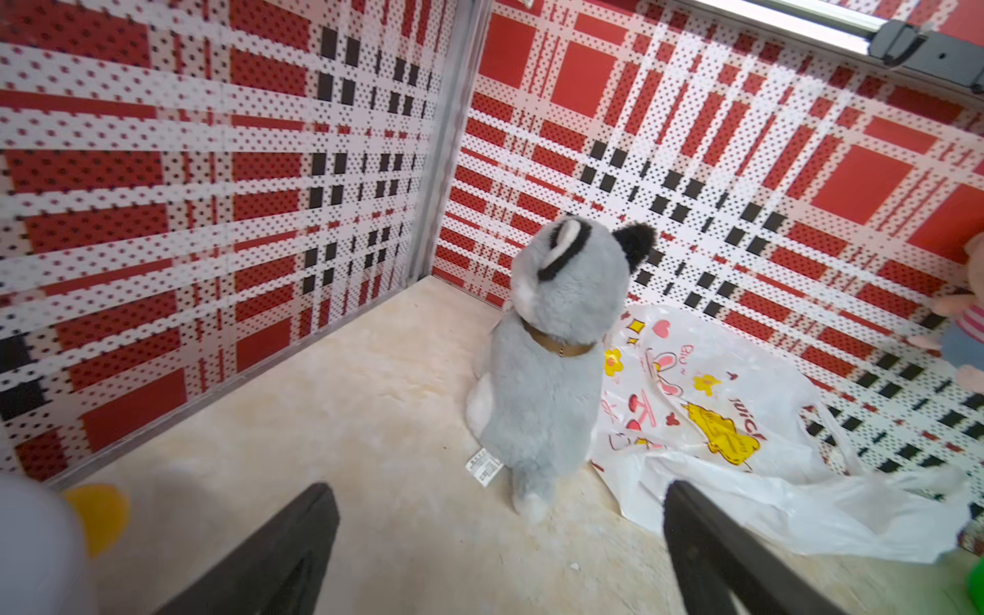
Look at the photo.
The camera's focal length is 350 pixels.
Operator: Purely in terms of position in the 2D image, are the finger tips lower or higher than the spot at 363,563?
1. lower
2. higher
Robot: 2
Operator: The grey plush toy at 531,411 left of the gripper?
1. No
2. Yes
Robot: 1
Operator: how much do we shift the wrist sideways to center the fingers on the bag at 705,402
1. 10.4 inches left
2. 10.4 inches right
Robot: 2
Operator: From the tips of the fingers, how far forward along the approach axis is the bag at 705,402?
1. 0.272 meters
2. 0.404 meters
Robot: 1
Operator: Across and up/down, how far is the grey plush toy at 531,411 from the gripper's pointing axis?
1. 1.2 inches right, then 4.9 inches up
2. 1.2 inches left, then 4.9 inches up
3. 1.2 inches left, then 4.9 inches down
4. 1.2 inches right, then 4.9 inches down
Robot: 4
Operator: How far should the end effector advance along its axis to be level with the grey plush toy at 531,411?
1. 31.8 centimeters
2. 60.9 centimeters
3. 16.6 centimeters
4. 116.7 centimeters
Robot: 3
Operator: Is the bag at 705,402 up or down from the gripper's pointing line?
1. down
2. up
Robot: 1
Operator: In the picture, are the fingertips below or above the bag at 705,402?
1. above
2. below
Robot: 2
